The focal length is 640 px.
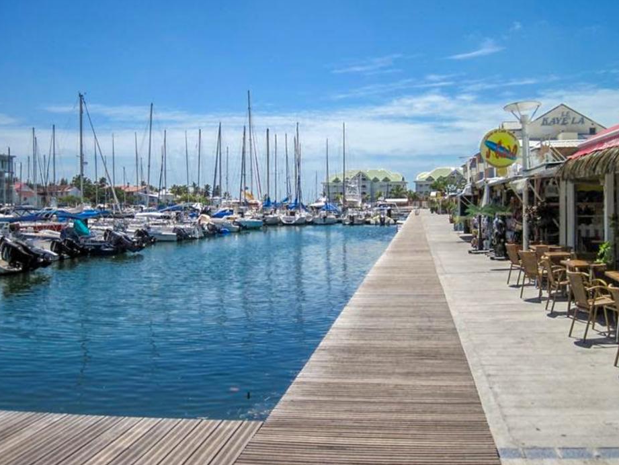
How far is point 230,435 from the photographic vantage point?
572 cm

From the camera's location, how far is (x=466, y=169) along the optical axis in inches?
2521

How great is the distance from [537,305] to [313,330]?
5.59 metres

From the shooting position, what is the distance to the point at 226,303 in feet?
67.9

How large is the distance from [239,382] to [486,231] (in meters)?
16.0

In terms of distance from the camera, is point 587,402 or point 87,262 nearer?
point 587,402

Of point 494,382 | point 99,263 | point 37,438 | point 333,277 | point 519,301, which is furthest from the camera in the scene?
point 99,263

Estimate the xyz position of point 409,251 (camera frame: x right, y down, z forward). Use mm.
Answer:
(4197, 804, 26808)

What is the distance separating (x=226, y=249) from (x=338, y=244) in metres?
9.69

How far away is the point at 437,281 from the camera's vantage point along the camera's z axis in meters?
16.1

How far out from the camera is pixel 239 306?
2002cm

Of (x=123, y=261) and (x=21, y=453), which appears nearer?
(x=21, y=453)

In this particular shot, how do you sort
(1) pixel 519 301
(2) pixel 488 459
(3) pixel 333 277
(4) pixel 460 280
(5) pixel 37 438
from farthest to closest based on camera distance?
(3) pixel 333 277 > (4) pixel 460 280 > (1) pixel 519 301 > (5) pixel 37 438 > (2) pixel 488 459

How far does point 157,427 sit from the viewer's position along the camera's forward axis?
19.8ft

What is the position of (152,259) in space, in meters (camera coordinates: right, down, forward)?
(-9.49, 1.61, 39.06)

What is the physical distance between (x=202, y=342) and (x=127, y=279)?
610 inches

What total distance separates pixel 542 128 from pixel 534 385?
3356 centimetres

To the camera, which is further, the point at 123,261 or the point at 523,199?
the point at 123,261

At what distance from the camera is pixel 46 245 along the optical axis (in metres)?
37.2

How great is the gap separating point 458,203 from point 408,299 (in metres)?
25.4

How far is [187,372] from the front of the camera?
11659mm

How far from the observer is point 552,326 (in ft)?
31.7

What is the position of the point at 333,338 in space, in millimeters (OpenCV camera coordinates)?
(362, 1580, 9588)
